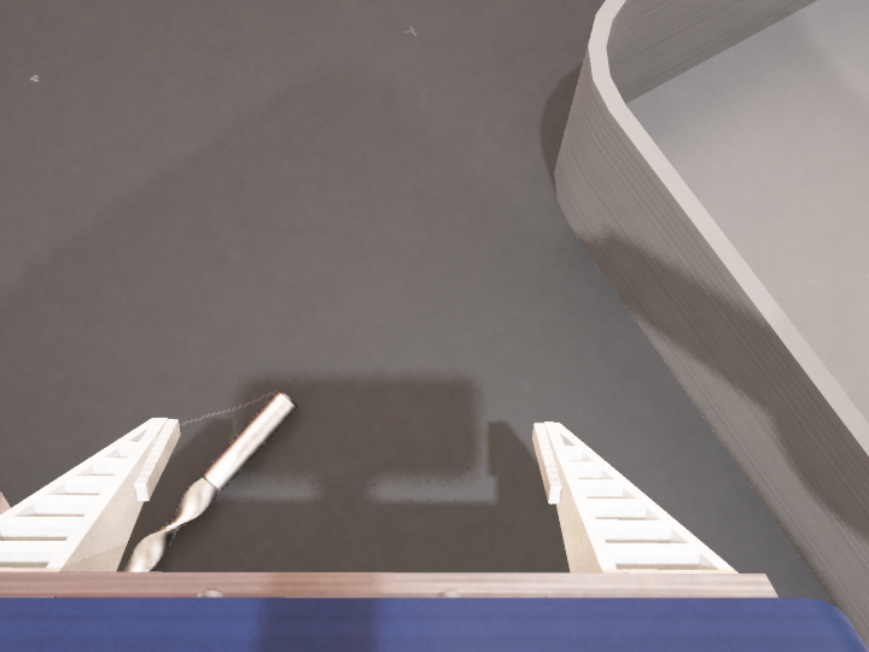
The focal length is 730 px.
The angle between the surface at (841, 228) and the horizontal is 0 degrees.
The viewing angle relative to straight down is 17 degrees.
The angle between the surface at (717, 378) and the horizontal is 90 degrees.
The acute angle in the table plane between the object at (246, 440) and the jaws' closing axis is 50 degrees.
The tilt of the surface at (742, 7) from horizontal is 90 degrees.
